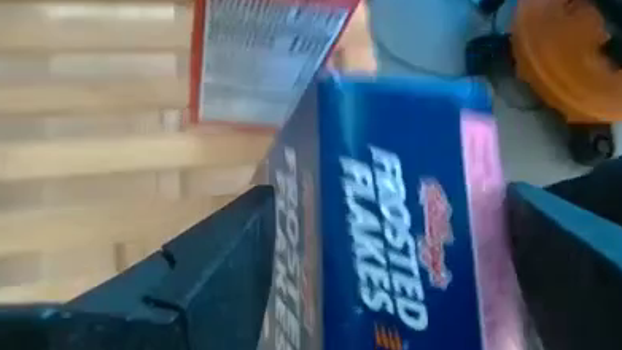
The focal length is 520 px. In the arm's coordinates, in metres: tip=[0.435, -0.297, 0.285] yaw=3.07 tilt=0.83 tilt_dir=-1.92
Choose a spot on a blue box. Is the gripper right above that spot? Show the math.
Blue box: pixel (385, 244)
Where the gripper would land: (398, 203)
Gap right in the picture ≈ -0.008 m
Gap up in the picture ≈ -0.012 m
Picture right, in the arm's axes = (cos(yaw), sin(yaw)) = (cos(3.07), sin(3.07)) = (-0.997, 0.072)
Picture up, in the arm's axes = (-sin(yaw), cos(yaw)) = (-0.072, -0.997)
Move = gap right · picture right + gap up · picture up = -0.008 · (-0.997, 0.072) + (-0.012) · (-0.072, -0.997) = (0.009, 0.011) m
New position = tip + move = (0.435, -0.297) + (0.009, 0.011) = (0.444, -0.286) m
Distance to move = √(0.009² + 0.011²) = 0.014 m
Lined up (within 0.02 m)? 0.014 < 0.02, so yes
